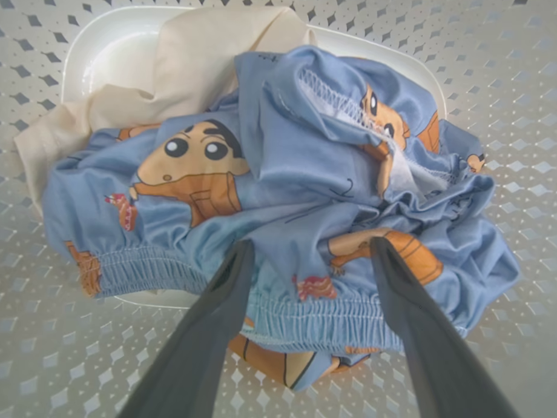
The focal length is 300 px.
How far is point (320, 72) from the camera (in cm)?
9.5
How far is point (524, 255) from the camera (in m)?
0.146
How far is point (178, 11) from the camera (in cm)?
13.4
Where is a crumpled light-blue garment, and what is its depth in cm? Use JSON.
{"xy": [296, 181], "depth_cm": 9.6}
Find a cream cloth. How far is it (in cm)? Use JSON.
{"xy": [194, 61], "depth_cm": 11.8}
